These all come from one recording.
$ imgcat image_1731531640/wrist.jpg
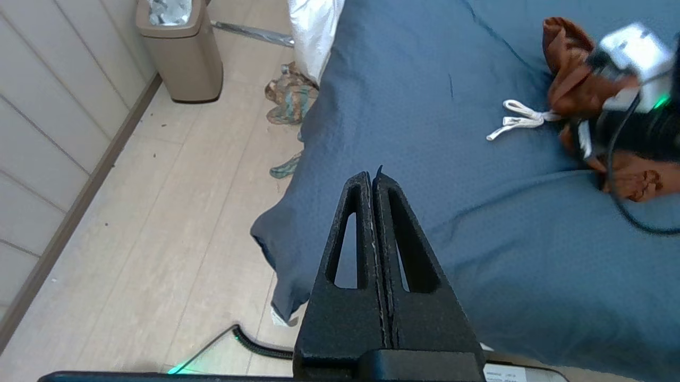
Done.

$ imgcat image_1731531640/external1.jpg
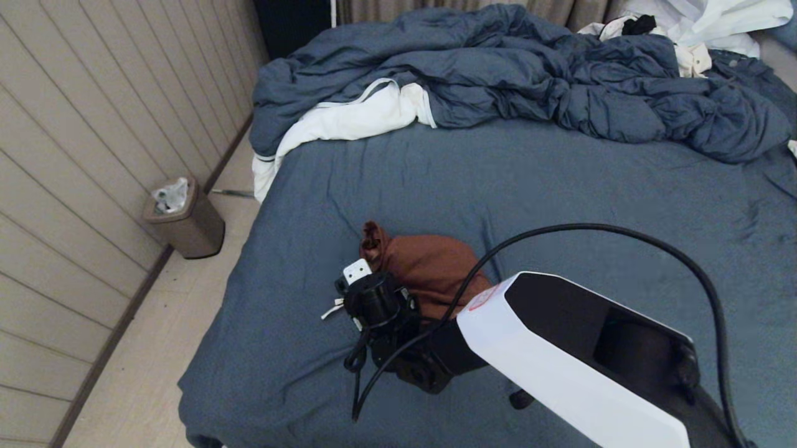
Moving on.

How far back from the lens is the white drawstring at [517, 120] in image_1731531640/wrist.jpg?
About 48.3 cm.
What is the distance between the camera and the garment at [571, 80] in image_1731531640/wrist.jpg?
About 44.0 cm.
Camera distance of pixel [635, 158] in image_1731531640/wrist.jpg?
About 42.5 cm.
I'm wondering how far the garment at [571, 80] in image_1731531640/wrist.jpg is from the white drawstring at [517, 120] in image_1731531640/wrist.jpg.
About 7.7 cm.
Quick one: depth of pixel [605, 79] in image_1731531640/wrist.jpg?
About 39.7 cm.
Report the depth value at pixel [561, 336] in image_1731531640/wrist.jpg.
About 44.5 cm.
